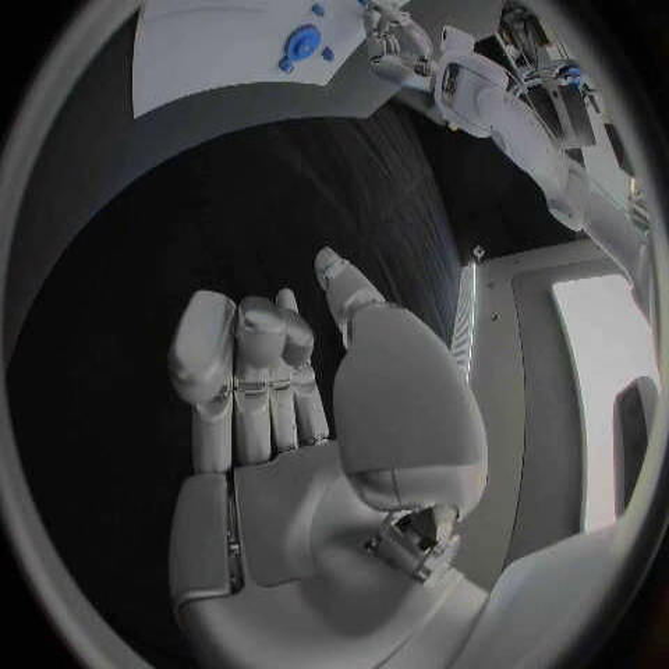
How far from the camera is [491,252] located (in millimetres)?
2096

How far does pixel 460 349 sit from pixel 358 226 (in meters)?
1.495

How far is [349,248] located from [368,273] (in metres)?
0.156

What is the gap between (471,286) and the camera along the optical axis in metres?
2.080

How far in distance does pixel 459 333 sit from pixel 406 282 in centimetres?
108.6

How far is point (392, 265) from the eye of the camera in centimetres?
108.9

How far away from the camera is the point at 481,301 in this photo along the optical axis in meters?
1.850

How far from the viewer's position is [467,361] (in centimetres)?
151.6

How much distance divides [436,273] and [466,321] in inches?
26.42

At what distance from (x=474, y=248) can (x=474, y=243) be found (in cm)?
7.4

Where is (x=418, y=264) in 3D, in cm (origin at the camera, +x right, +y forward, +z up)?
(70.2, 134.0, 43.9)

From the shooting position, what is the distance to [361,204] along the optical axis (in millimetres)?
933

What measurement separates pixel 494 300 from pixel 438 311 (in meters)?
1.028

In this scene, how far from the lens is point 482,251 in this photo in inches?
85.56

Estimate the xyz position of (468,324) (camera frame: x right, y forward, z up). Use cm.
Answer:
(155.7, 175.9, 9.0)

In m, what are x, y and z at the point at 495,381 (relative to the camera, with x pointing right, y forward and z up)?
(1.473, 1.263, -0.335)

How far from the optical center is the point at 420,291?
131.7 cm

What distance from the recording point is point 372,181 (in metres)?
1.022
